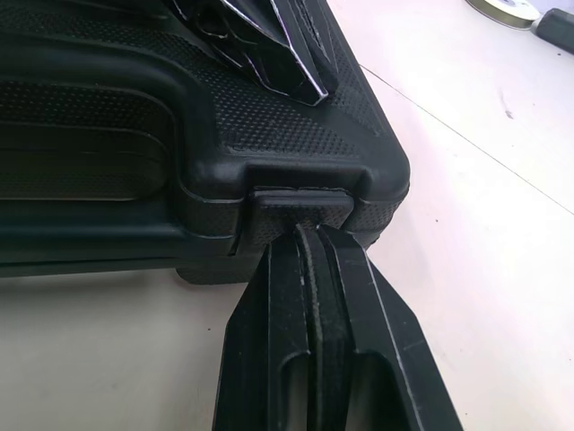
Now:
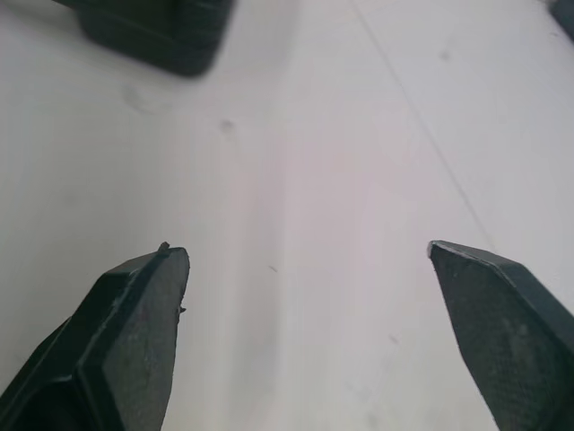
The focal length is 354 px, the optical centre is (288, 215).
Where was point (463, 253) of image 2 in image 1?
on the gripper
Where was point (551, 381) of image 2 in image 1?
on the gripper
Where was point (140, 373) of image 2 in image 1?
on the gripper
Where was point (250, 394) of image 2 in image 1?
out of view
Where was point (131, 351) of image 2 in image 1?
on the gripper
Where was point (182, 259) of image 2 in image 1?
on the gripper
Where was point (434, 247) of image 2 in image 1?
on the gripper
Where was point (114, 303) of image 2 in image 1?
on the gripper
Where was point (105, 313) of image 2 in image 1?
on the gripper
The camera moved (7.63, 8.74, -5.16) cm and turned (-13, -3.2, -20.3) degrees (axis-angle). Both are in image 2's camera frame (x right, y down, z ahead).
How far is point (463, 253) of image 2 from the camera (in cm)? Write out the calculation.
In image 1: it moves with the camera, so can't triangulate
Estimated depth ≈ 8.5 cm
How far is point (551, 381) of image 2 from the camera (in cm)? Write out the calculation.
In image 1: it moves with the camera, so can't triangulate
Estimated depth ≈ 5.8 cm
